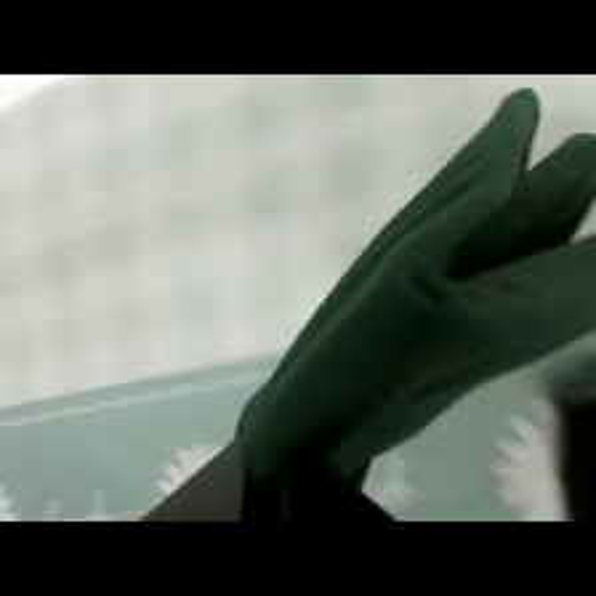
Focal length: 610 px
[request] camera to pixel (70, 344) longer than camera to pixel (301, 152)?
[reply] Yes
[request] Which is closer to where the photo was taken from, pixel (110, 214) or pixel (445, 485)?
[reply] Pixel (445, 485)
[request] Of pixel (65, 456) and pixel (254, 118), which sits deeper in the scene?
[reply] Pixel (65, 456)
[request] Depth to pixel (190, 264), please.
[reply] 585 millimetres
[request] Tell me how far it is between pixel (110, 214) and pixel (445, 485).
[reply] 409 millimetres
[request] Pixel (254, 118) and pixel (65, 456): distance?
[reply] 403 millimetres
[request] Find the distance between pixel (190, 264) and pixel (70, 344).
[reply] 168 millimetres
